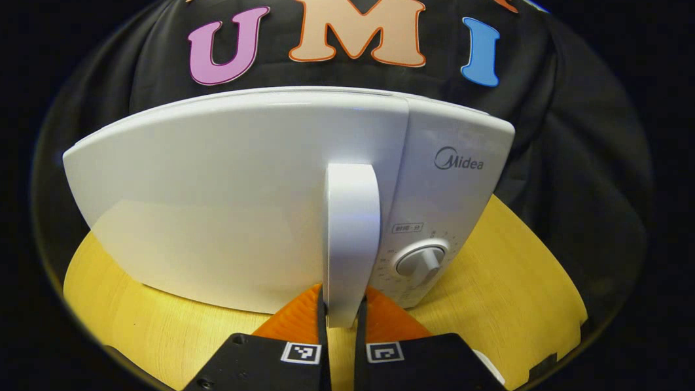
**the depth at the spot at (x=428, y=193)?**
Estimated at 4.1 in.

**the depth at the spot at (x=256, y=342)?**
Estimated at 2.3 in.

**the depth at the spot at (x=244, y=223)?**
Estimated at 4.2 in.

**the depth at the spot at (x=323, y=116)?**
Estimated at 3.0 in.

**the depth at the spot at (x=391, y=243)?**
Estimated at 4.8 in.

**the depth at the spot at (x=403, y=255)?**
Estimated at 5.1 in.

